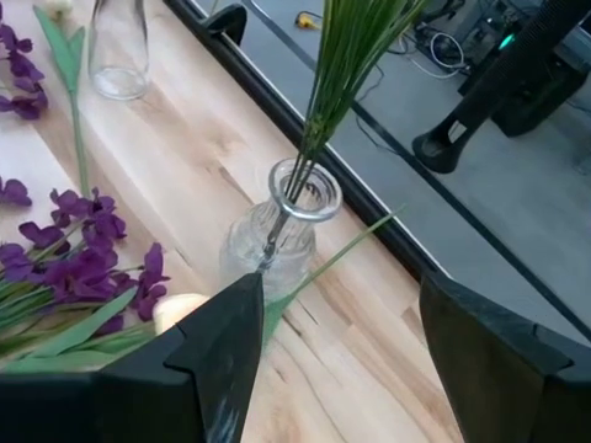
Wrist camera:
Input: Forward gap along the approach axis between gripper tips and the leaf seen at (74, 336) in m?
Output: 0.129
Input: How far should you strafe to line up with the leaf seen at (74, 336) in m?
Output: 0.169 left
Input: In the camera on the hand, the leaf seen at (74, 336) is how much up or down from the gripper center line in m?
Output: 0.112 down
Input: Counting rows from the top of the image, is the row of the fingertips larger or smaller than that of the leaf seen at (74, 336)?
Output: smaller
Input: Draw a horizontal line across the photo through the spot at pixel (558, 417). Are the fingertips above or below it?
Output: above
